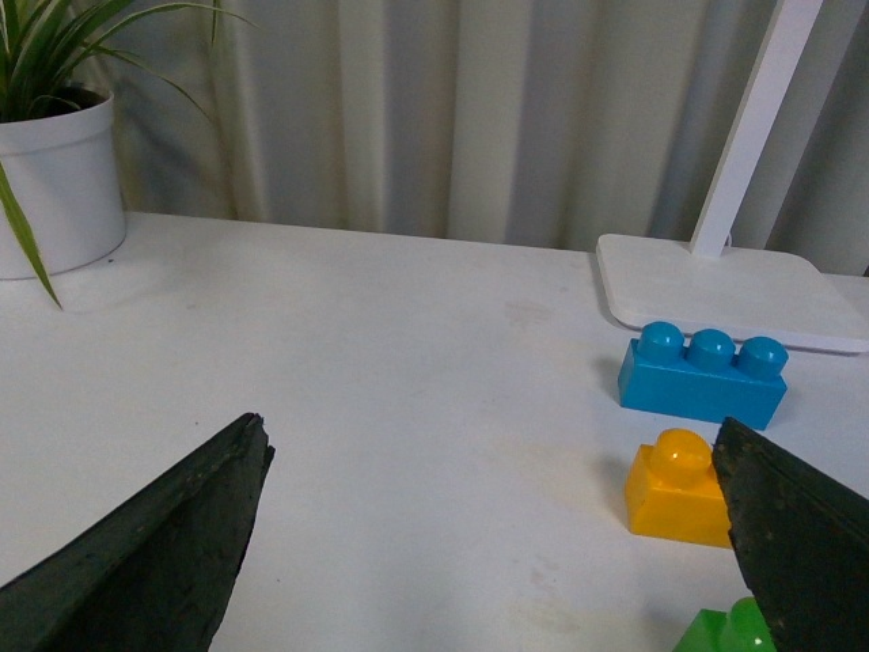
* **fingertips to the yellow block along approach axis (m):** 0.117
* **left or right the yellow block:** right
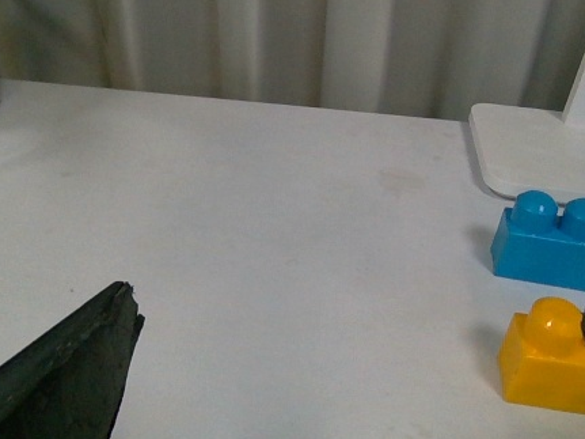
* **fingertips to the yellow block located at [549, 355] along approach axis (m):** 0.117
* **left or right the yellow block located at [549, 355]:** right
